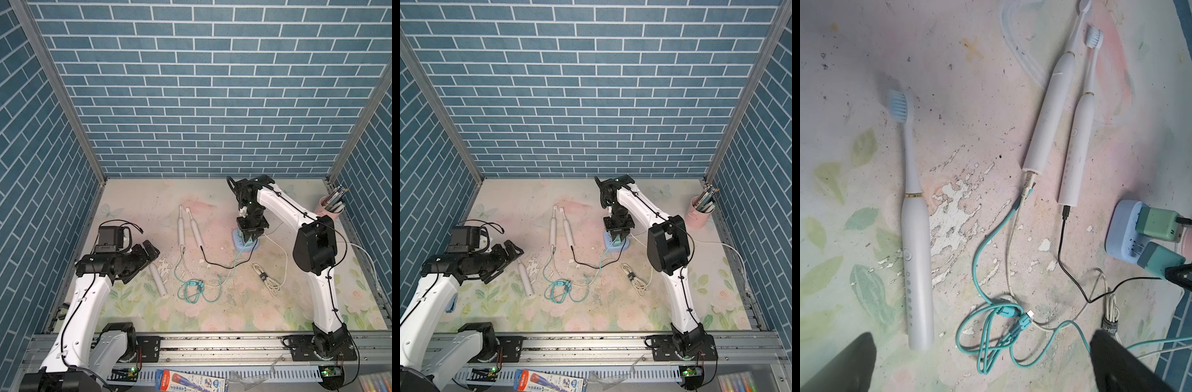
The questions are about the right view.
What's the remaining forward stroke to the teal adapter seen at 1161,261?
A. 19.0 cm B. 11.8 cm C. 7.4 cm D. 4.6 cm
A.
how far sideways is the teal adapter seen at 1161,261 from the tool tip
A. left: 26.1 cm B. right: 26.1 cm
B.
